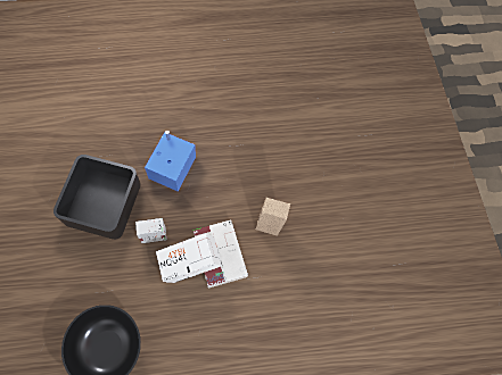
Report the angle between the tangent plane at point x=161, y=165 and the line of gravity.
Approx. 89 deg
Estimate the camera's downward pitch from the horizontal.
Approx. 69 deg
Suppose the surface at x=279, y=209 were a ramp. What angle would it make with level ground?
Approx. 1 deg
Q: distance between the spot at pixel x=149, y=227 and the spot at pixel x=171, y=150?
Approx. 15.6 cm
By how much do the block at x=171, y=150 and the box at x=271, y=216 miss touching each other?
Approx. 16.4 cm
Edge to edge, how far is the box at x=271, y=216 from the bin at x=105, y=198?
Approx. 23.8 cm
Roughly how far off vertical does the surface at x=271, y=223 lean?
Approx. 0 deg
